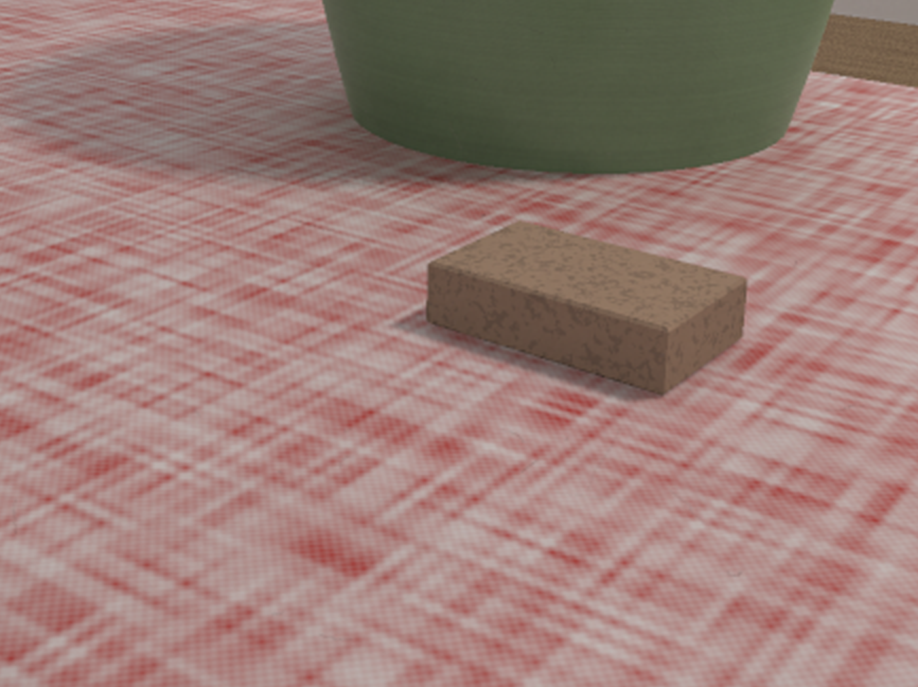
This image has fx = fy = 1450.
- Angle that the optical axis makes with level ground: 24°
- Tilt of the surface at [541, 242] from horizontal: 0°
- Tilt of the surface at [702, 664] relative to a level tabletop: 0°
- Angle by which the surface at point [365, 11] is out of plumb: 11°
